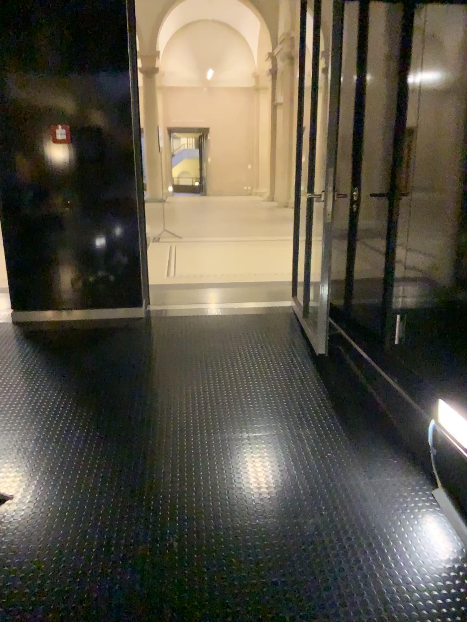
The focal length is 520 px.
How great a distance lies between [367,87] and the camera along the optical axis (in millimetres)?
3529

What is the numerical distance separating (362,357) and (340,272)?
2.80 feet

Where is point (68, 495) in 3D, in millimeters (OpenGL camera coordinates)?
(-705, -822, -2229)

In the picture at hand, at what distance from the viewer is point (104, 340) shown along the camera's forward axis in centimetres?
394

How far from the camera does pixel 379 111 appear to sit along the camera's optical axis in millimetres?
3586

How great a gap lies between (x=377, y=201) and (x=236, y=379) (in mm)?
1606

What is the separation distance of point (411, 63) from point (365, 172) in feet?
2.90

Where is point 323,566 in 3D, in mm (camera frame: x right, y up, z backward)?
(329, -947, -1879)

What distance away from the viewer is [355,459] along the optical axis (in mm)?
2480

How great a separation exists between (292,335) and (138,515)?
82.8 inches

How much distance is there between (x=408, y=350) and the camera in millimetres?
3369

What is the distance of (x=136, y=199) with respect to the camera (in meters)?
4.15

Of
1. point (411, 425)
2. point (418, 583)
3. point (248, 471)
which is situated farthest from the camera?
point (411, 425)

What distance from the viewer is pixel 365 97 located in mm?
3588

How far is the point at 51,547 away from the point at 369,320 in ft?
8.14

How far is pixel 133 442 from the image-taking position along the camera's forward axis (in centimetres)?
262

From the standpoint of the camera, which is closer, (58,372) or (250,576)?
(250,576)

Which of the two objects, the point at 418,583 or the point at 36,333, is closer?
the point at 418,583

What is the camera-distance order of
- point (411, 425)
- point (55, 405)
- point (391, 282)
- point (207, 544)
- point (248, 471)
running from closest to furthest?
point (207, 544) → point (248, 471) → point (411, 425) → point (55, 405) → point (391, 282)

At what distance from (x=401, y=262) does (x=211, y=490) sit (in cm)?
190

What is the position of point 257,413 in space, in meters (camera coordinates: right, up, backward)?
(0.14, -0.61, -2.89)

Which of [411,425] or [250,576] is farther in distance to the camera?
[411,425]

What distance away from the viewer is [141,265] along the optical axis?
4.29 metres
